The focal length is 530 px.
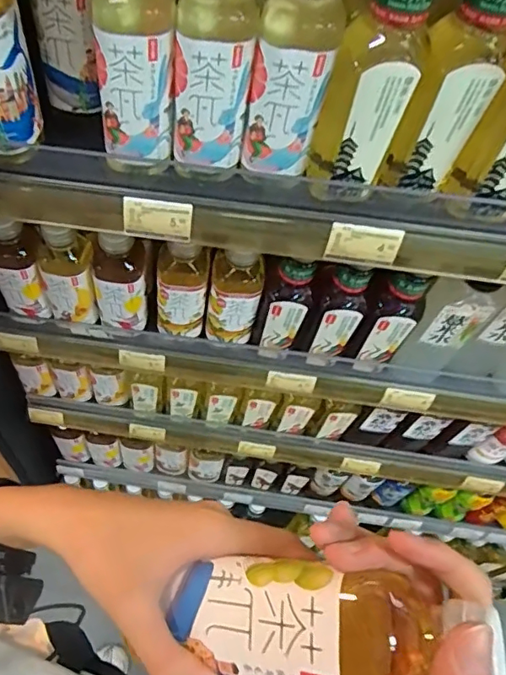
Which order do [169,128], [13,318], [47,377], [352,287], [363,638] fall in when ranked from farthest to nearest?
[47,377]
[13,318]
[352,287]
[169,128]
[363,638]

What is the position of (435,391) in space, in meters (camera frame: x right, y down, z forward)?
(0.239, 0.076, 0.750)

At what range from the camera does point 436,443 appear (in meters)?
0.915

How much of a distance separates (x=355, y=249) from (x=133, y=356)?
13.67 inches

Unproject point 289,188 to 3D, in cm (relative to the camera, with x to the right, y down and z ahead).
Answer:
(3.0, -13.5, 50.7)

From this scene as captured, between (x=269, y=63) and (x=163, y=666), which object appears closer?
(x=163, y=666)

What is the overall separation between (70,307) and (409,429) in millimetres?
557

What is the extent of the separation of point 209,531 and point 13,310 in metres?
0.519

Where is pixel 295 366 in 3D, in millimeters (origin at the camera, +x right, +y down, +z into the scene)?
(53, 42, 728)

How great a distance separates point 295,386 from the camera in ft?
2.454

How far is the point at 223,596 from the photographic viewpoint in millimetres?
258

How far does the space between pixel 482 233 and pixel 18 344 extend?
0.587 meters

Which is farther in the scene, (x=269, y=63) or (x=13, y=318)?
(x=13, y=318)

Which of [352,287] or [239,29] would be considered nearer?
[239,29]

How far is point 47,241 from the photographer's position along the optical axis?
1.905ft

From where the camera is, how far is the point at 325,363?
2.360ft

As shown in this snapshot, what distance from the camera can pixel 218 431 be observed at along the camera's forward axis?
931 mm

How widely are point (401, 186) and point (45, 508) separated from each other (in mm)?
408

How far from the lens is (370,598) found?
24.3 centimetres

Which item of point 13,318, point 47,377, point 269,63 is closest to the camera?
point 269,63

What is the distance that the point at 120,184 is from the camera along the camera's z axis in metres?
0.504

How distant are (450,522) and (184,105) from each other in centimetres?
109.9

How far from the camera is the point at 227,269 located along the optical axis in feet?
2.068
